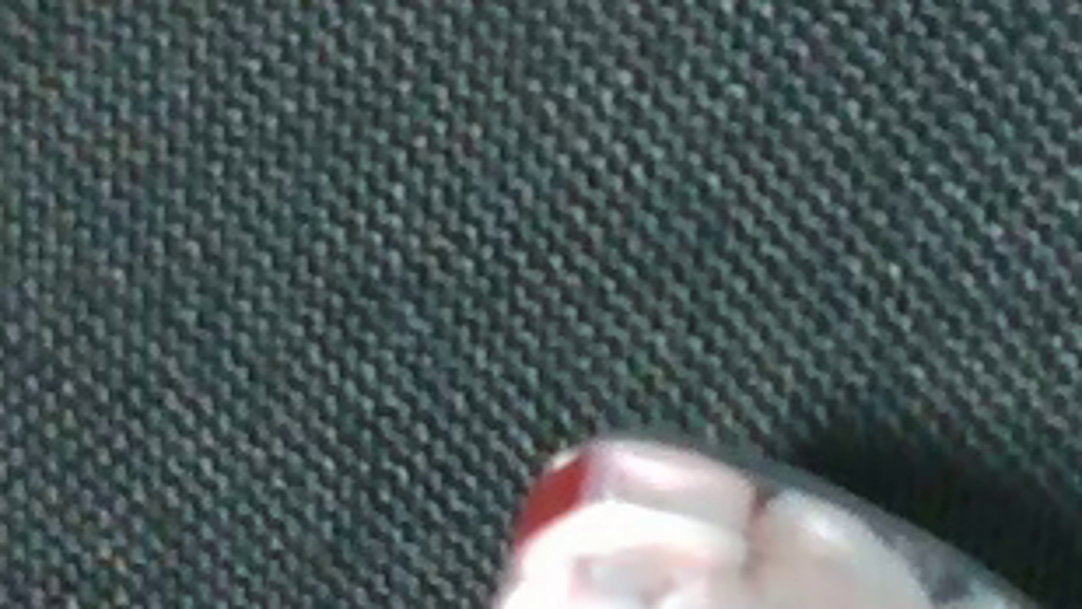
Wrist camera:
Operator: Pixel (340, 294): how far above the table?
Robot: 0.0 centimeters
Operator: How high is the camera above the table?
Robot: 15.5 centimeters
